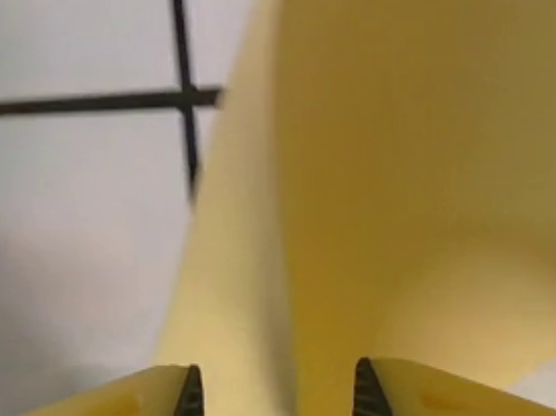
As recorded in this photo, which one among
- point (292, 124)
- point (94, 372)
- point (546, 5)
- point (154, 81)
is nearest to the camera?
point (546, 5)

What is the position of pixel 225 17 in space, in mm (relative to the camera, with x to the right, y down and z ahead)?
(-9, -33, 137)

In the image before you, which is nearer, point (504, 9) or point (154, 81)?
point (504, 9)

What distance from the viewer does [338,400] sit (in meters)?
0.136

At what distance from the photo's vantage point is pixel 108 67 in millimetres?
159

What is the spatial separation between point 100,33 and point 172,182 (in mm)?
35

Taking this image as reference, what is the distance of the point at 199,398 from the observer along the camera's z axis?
89 mm

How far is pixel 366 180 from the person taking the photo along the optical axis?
124mm

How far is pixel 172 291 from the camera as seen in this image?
15.9 cm

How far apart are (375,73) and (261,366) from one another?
2.32 inches

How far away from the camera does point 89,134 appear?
16.6cm

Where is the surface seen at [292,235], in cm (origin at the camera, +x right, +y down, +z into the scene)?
(0.2, 0.4, 13.6)

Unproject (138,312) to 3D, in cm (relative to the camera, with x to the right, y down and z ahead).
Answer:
(-2.9, 2.1, 16.7)

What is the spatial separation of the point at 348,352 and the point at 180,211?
0.043m

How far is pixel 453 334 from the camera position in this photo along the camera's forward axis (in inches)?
4.82

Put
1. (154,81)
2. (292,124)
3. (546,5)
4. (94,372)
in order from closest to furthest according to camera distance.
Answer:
(546,5) → (292,124) → (154,81) → (94,372)

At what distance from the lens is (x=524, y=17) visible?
104 millimetres

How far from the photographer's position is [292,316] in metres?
0.140

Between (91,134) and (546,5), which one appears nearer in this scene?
(546,5)

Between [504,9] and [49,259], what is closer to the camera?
[504,9]

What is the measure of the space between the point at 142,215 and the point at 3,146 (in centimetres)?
4.9

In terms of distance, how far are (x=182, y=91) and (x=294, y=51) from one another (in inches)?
1.12
